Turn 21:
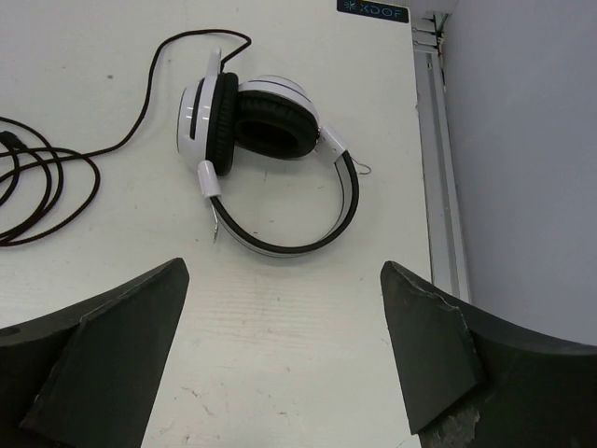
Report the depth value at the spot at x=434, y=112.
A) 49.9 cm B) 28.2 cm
A)
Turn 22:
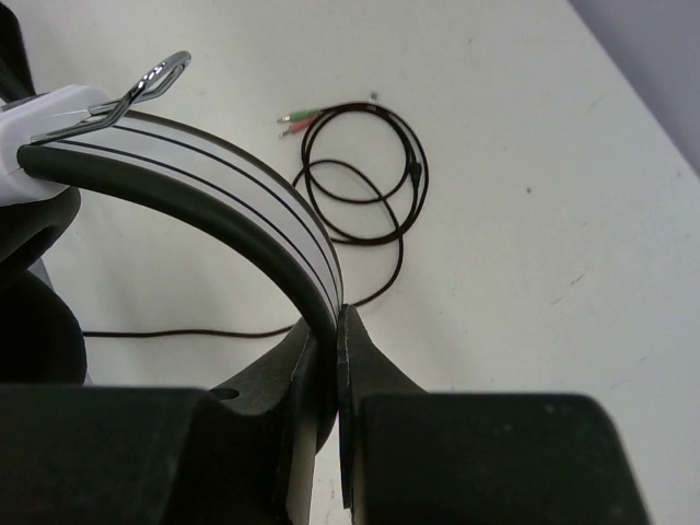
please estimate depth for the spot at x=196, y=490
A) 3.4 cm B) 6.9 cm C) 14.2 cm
A)
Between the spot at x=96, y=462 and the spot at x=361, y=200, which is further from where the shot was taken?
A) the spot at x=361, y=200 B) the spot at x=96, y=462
A)
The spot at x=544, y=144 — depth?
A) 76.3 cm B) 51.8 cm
B)
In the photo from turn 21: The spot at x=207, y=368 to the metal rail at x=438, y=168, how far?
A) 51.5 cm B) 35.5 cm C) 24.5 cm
B)
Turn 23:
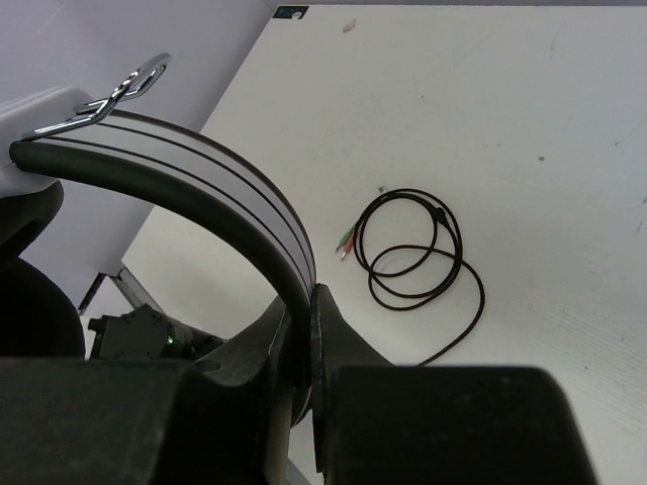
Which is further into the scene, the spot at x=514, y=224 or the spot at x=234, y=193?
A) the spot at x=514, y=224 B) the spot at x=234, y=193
A)
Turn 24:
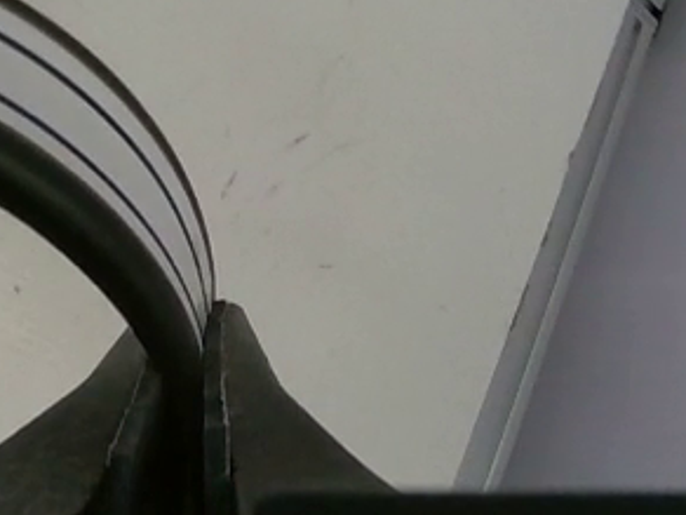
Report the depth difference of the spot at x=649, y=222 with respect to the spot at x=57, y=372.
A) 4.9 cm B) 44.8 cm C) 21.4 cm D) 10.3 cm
C)
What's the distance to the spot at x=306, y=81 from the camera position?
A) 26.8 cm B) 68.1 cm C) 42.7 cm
C)
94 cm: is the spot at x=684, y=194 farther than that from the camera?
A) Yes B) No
B)
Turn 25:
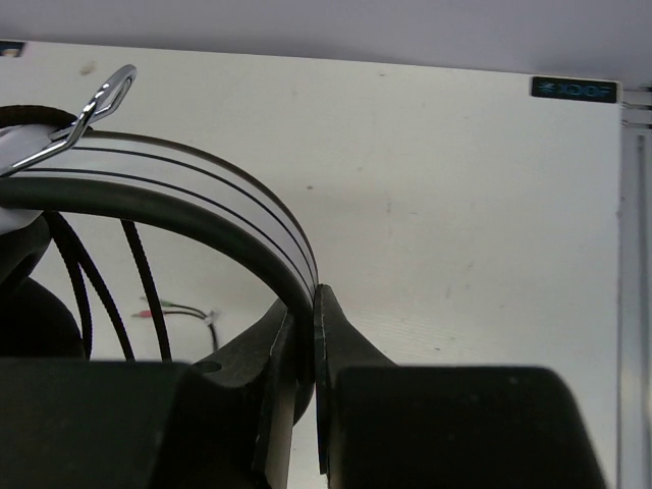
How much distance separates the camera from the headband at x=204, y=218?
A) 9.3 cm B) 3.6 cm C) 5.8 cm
A)
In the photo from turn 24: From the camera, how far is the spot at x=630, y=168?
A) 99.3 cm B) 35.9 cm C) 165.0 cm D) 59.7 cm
D)
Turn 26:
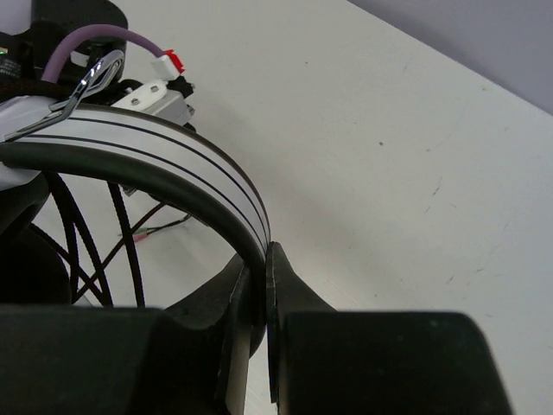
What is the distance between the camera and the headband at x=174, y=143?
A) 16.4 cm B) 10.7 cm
B)
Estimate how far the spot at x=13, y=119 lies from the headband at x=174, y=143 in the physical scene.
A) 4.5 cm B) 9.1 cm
A)
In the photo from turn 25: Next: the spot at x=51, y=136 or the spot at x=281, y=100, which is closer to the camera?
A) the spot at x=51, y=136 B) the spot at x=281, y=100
A)
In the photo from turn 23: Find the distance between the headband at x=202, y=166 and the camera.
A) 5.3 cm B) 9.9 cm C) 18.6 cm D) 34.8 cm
B)
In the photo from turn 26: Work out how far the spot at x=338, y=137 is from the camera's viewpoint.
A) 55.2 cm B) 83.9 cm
A)
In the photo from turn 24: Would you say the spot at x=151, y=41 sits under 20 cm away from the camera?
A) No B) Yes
A)
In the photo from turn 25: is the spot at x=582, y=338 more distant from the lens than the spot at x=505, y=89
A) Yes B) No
B)
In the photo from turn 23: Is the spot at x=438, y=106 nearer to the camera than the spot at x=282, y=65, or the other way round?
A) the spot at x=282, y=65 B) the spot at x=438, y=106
B)
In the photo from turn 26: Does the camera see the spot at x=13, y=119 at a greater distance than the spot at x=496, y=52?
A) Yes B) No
B)
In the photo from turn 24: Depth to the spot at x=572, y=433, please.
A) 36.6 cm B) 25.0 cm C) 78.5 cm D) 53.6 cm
D)
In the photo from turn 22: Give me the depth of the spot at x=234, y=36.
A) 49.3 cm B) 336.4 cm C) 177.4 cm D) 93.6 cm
A)
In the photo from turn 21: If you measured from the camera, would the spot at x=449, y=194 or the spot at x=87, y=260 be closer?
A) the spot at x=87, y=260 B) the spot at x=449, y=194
A)
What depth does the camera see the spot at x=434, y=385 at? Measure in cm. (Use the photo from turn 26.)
3.0 cm.
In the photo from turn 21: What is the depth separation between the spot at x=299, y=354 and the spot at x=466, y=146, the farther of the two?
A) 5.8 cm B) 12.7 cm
B)
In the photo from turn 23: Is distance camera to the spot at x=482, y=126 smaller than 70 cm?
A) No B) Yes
B)
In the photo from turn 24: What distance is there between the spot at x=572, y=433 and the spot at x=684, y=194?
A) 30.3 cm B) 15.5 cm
B)
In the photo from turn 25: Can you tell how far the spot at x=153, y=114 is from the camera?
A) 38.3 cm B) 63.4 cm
B)
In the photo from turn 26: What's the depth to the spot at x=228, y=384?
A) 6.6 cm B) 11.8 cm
A)
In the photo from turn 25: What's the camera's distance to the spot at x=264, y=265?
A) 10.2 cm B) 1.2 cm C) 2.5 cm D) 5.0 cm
A)
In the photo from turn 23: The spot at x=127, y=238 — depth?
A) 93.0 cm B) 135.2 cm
A)
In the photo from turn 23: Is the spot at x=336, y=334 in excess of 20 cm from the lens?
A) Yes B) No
B)
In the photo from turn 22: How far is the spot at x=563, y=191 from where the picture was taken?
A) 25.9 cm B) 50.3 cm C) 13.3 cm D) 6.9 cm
B)
